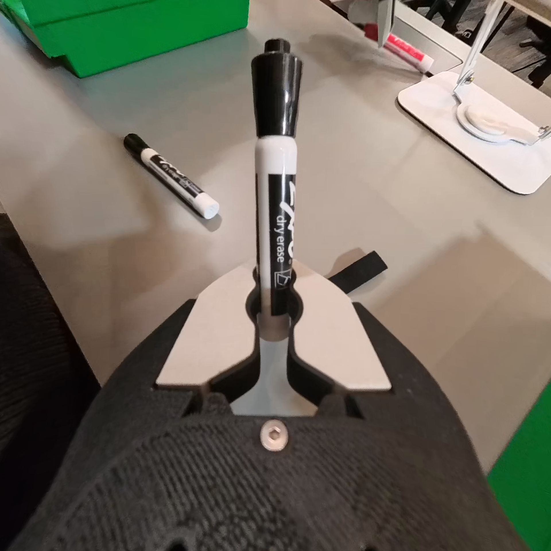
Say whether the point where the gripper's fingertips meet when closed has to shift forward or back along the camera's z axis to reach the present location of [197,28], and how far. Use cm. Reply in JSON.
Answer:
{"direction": "forward", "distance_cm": 17.2}

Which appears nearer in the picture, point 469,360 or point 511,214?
point 469,360

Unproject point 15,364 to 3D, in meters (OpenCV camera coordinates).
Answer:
(-0.180, 0.062, 0.160)

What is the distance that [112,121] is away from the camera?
0.255 meters

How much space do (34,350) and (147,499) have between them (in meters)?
0.205

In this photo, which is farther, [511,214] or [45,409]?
[511,214]

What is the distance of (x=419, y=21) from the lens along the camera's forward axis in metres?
0.458

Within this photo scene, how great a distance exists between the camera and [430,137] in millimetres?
317

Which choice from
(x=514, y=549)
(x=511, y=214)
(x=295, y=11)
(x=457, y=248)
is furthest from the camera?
(x=295, y=11)

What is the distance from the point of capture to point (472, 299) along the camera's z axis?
22.6 cm

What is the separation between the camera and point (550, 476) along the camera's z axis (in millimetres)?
139

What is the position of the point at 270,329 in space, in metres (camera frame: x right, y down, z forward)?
(-0.003, 0.027, 0.117)

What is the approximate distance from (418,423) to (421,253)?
0.736 feet

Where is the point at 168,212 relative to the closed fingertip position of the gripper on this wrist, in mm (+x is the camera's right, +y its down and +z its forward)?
(-102, -53, 74)

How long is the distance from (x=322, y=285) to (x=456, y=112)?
1.353 feet

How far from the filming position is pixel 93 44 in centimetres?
25.6

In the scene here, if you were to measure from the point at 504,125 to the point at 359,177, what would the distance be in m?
0.255

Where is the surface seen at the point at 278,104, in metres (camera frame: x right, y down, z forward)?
(0.001, -0.059, 0.081)

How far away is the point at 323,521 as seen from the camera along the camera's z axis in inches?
1.56

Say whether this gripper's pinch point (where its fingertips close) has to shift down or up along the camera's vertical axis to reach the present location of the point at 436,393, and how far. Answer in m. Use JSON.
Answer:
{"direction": "down", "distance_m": 0.039}

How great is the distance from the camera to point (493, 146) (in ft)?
1.052

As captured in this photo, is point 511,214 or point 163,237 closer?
point 163,237

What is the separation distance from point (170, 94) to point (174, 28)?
9.9 centimetres

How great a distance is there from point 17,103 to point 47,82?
0.044 metres

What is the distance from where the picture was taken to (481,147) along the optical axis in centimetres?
31.6

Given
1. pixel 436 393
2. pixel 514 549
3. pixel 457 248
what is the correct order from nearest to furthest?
1. pixel 514 549
2. pixel 436 393
3. pixel 457 248

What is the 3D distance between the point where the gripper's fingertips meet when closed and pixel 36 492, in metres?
0.229
